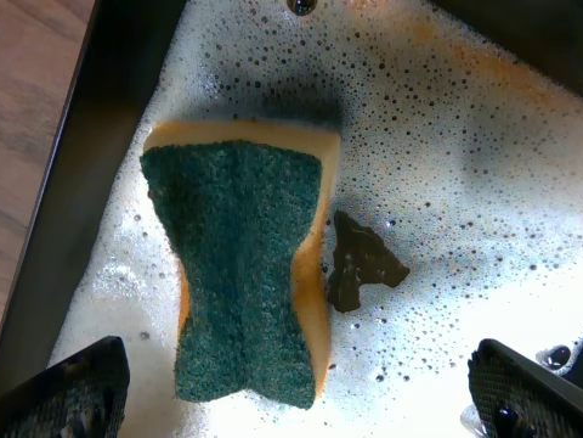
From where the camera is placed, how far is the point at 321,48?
0.12 metres

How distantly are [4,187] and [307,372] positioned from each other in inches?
4.96

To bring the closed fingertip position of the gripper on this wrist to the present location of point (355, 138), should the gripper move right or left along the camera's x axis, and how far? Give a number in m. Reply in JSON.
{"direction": "right", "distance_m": 0.020}

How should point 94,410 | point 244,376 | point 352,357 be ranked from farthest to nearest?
point 352,357
point 244,376
point 94,410

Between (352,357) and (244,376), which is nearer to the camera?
(244,376)

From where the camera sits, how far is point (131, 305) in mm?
155

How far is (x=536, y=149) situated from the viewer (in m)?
0.13

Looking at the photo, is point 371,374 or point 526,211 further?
point 371,374

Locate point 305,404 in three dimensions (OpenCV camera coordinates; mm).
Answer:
(5, 62, 132)

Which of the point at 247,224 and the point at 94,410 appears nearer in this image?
the point at 94,410

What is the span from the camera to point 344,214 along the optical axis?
0.14m

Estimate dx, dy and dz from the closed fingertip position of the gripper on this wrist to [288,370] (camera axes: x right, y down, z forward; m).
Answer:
(-0.002, 0.015, 0.031)

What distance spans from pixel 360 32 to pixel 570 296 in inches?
4.77

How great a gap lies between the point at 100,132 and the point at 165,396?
112mm

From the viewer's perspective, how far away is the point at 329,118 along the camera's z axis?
0.415 ft

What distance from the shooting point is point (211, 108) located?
128 mm

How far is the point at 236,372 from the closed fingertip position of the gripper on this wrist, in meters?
0.04

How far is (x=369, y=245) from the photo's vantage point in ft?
0.46

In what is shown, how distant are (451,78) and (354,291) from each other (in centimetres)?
8.0

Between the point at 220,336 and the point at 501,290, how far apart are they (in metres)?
0.10

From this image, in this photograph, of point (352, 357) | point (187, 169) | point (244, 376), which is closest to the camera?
point (187, 169)

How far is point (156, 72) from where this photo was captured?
0.12 metres

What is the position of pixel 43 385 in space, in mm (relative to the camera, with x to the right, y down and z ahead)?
(-43, 29, 68)

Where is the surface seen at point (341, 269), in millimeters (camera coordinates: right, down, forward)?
(19, 18, 145)

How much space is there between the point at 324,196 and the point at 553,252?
8.8cm

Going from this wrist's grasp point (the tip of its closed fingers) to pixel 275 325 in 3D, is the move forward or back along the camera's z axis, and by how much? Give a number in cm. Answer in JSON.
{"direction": "forward", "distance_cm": 2.6}

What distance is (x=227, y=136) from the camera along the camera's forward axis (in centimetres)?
11.3
